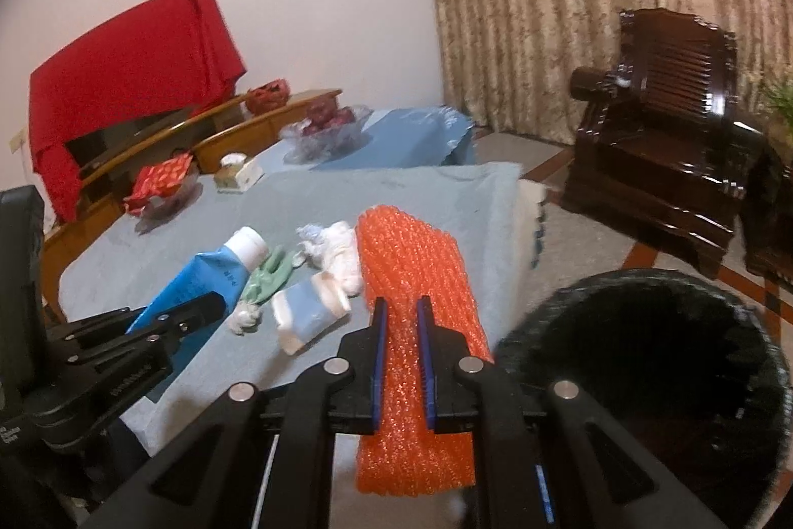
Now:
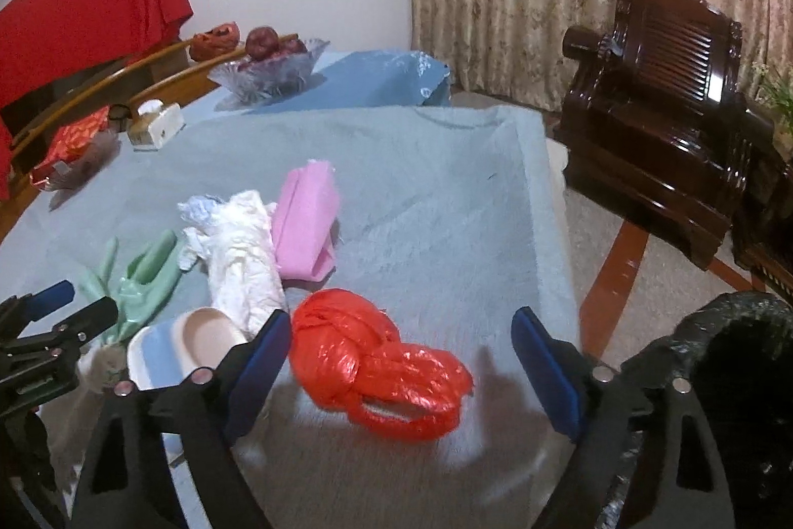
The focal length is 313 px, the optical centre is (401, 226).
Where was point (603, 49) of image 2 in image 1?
[607, 86]
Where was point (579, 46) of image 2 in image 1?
[583, 87]
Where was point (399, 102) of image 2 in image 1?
[428, 160]
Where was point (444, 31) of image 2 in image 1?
[472, 76]
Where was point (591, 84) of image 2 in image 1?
[597, 121]
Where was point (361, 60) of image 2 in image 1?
[398, 120]
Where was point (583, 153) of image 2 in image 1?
[594, 184]
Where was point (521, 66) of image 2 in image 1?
[544, 105]
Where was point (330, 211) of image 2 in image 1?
hidden
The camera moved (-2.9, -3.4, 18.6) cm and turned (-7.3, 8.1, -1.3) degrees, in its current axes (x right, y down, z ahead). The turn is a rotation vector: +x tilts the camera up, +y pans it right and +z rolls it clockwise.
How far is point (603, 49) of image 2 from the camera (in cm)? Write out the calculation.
Match in image 1: (607, 86)
Lens distortion: too large to triangulate
Depth by eye: about 79.5 cm
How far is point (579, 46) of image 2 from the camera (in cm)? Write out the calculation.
Match in image 1: (583, 87)
Lens distortion: too large to triangulate
Depth by eye: about 81.1 cm
